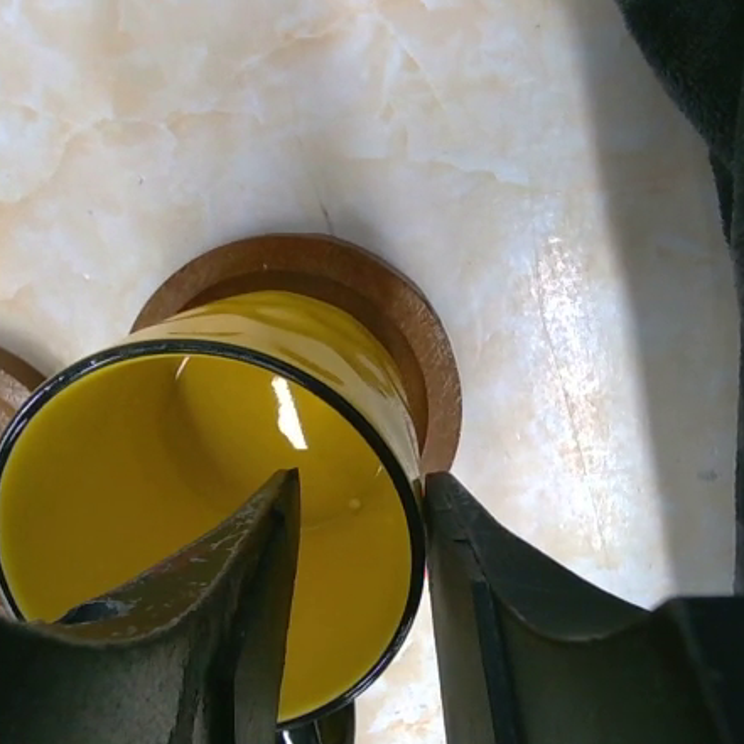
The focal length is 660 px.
Operator: How far forward must the end effector still travel before its fingertips draw level with the dark brown coaster seen at x=321, y=267, in cm? Digits only.
Robot: 7.1
Operator: Is the gripper lined up with the dark brown coaster seen at x=321, y=267 to within 3 cm? (Y/N)
Robot: Y.
